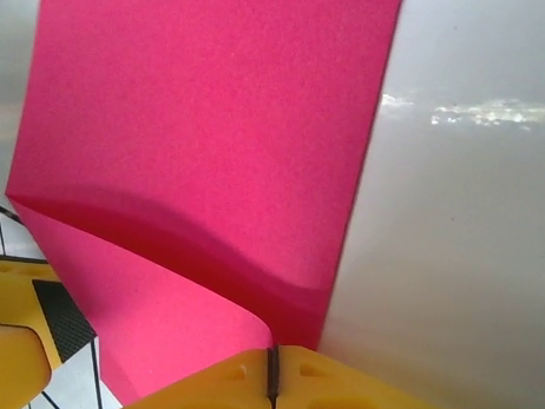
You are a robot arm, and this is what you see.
Question: The point at (138, 182) is how far from the camera? Answer in inches. Just the number.
Answer: 5.2

Question: The point at (440, 18) is how far from the camera? Answer in inches. Just the number.
Answer: 2.7

Question: The point at (85, 397) is how far from the camera? Answer in inches. Just the number.
Answer: 8.2

Question: The point at (198, 242) is how far from the camera? Answer in inches. Just the number.
Answer: 4.7

Question: The point at (243, 403) is how far from the camera? Answer in inches. Just the number.
Answer: 2.7

Question: The point at (289, 246) is how far from the camera? Answer in inches. Just the number.
Answer: 3.9

Question: depth of the point at (375, 269)
Answer in inches. Just the number.
Answer: 3.4

Question: How far off is the point at (375, 269) from the point at (243, 403)? Answer in inches. Just the number.
Answer: 1.3

